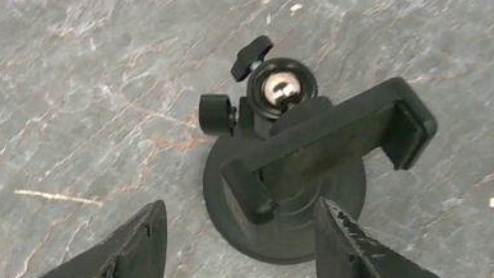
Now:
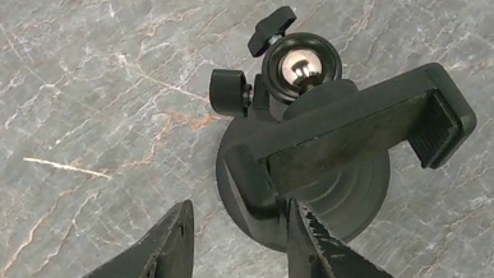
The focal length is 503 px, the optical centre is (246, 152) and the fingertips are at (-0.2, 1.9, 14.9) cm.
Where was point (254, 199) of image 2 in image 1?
[251, 207]
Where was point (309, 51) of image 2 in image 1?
[287, 74]
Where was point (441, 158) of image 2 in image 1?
[410, 160]
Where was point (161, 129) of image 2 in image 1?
[147, 154]
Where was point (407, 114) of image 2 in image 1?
[378, 122]
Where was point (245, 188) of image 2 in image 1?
[242, 198]
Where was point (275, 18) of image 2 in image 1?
[254, 46]
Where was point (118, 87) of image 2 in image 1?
[103, 117]
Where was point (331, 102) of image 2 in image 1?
[311, 117]
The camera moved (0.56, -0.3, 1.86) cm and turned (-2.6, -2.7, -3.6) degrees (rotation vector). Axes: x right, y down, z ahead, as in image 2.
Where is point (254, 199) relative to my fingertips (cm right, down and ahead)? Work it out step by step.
In image 1: (251, 207)
Lens distortion: small
With the camera's turn undone = (251, 207) rotated by (2.6, 2.7, 3.6) degrees = (272, 185)
Shift in x = 272 − 254 = 18 px
Pixels from centre = 272 − 246 = 26 px
Depth = (focal length × move right − pixels from centre × move ahead) / shift = (503 × 0.56 − 26 × 1.86) / 18 = (281.68 − 48.36) / 18 = 233.32 / 18 = 13.0 cm
Right of the camera = (x − centre x) × depth / focal length = (254 − 246) × 13.0 / 503 = 0.2 cm
Down from the camera = (y − centre y) × depth / focal length = (199 − 152) × 13.0 / 503 = 1.2 cm
From the fingertips = (right, down, depth) − fingertips = (0.2, 1.2, 13.0) − (-0.2, 1.9, 14.9) = (0.4, -0.7, -1.9) cm
If I closed now, would that point be between the fingertips? no
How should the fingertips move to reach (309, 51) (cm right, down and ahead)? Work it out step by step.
In image 1: (287, 74)
Lens distortion: small
With the camera's turn undone = (287, 74) rotated by (2.6, 2.7, 3.6) degrees = (317, 54)
Shift in x = 317 − 309 = 8 px, too small to triangulate
Depth ≈ 16.9 cm
Right of the camera = (x − centre x) × depth / focal length = (309 − 246) × 16.9 / 503 = 2.1 cm
Down from the camera = (y − centre y) × depth / focal length = (51 − 152) × 16.9 / 503 = -3.4 cm
From the fingertips = (right, down, depth) − fingertips = (2.1, -3.4, 16.9) − (-0.2, 1.9, 14.9) = (2.3, -5.3, 2.0) cm
If I closed now, would that point be between the fingertips? no
